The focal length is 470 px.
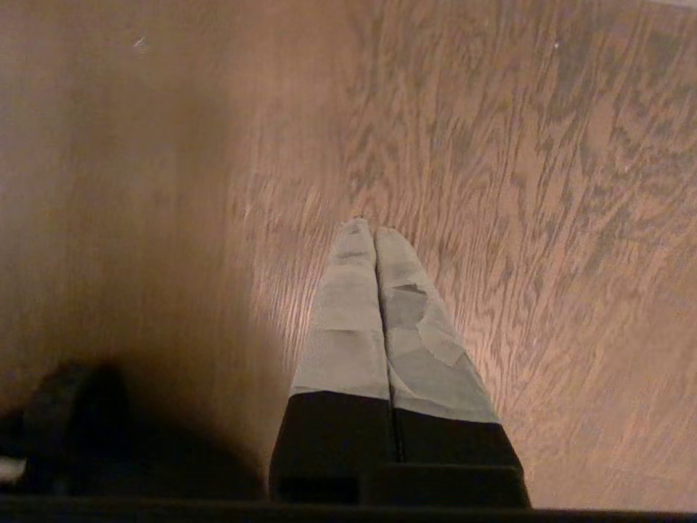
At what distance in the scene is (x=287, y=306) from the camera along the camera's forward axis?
1.924ft

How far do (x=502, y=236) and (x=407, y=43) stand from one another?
233mm

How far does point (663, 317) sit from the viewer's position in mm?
574

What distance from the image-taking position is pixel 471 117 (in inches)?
19.22

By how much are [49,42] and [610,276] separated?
67.0 centimetres

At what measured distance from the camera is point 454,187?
519 millimetres

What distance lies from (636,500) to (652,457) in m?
0.08

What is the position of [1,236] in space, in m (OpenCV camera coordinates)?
(-0.434, -0.031, 0.561)

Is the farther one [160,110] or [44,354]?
[44,354]

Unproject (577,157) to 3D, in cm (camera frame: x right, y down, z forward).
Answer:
(24.1, -10.9, 50.2)

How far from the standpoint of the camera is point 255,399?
64.7 centimetres

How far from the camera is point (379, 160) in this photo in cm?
51.0

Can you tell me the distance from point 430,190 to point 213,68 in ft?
0.87

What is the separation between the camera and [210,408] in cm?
65.6

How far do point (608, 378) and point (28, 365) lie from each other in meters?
0.79

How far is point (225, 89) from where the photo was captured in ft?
1.59

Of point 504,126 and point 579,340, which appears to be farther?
point 579,340

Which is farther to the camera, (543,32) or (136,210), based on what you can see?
(136,210)

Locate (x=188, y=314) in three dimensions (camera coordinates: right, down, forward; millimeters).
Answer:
(-208, 68, 596)

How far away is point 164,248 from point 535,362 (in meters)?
0.49

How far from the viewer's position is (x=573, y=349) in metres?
0.60
